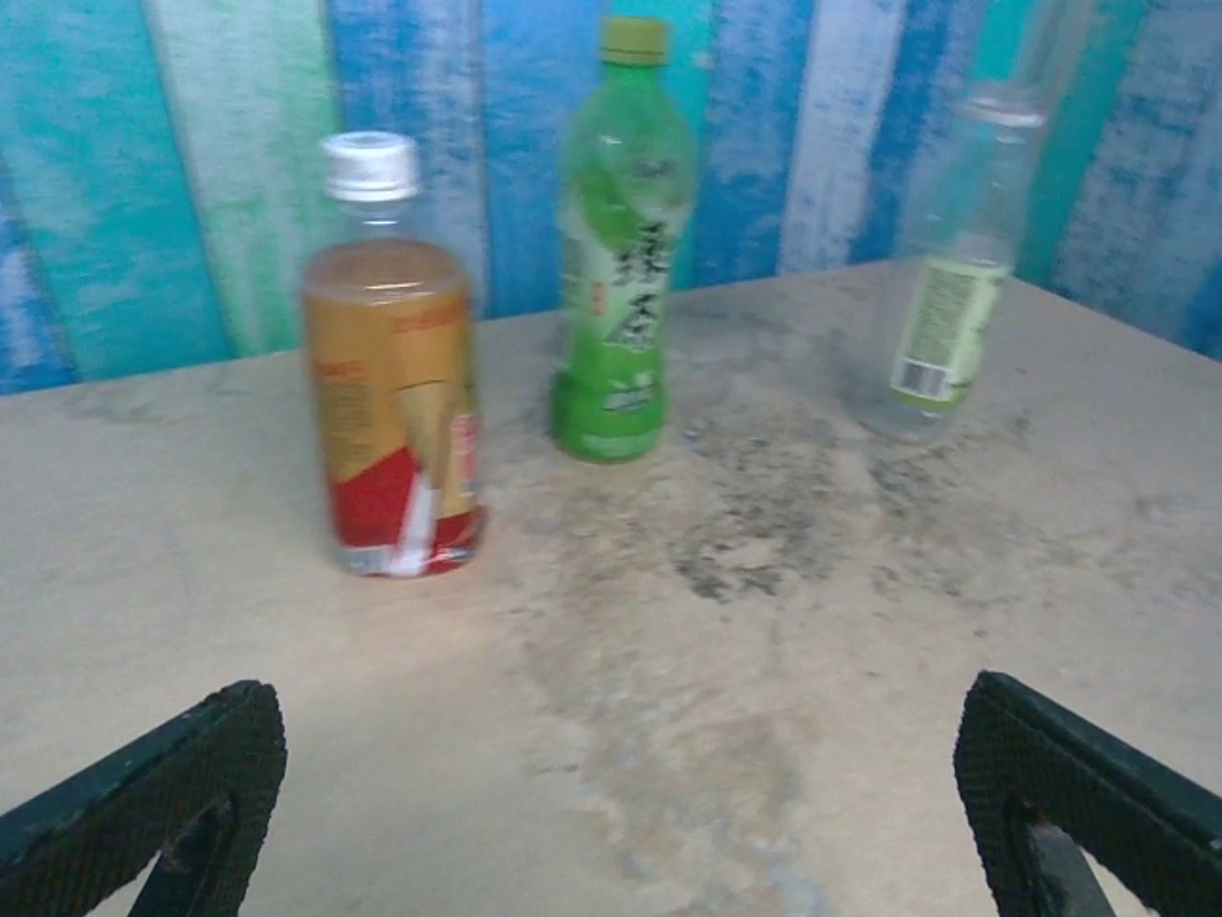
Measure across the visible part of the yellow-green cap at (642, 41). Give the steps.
Physical span: about 2.9 cm
Opposite edges: (602, 41), (667, 41)
Apparent span = 667 - 602 = 65 px
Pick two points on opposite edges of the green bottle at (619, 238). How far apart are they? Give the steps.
Physical span: about 5.6 cm
Opposite edges: (564, 235), (679, 242)
Apparent span = sqrt((679 - 564)^2 + (242 - 235)^2) = 115 px
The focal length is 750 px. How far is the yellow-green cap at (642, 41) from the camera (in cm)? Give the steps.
Distance from the camera = focal length * physical span / apparent span = 750 * 2.9 / 65 = 33.5 cm
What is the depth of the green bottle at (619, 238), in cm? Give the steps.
Distance from the camera = focal length * physical span / apparent span = 750 * 5.6 / 115 = 36.5 cm
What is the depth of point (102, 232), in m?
0.452
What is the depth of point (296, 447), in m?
0.423
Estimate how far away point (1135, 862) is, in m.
0.065
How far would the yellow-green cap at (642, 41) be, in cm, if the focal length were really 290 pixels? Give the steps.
Distance from the camera = focal length * physical span / apparent span = 290 * 2.9 / 65 = 12.9 cm
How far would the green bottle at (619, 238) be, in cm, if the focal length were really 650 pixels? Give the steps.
Distance from the camera = focal length * physical span / apparent span = 650 * 5.6 / 115 = 31.7 cm
